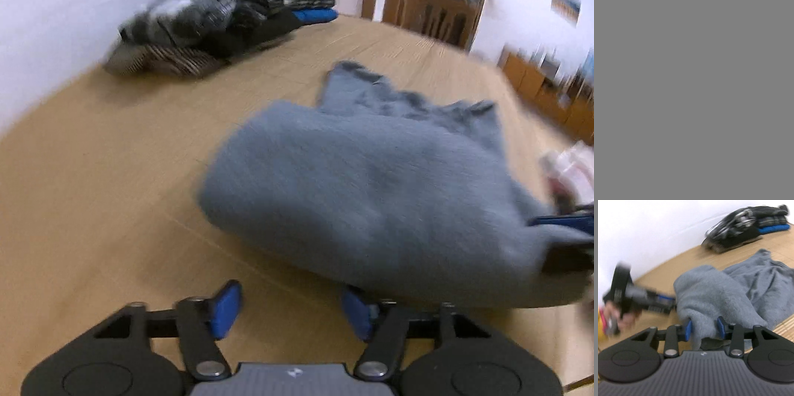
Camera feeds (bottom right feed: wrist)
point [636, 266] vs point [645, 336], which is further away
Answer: point [636, 266]
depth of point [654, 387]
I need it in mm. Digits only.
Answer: 33
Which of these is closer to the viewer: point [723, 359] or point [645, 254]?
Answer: point [723, 359]
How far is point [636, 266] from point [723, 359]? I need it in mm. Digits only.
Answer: 923
